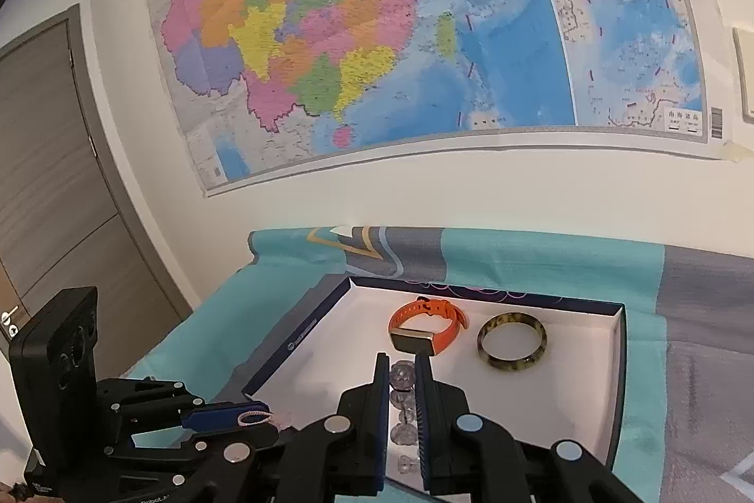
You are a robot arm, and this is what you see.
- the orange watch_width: 68mm.
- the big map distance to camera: 305mm.
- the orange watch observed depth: 277mm.
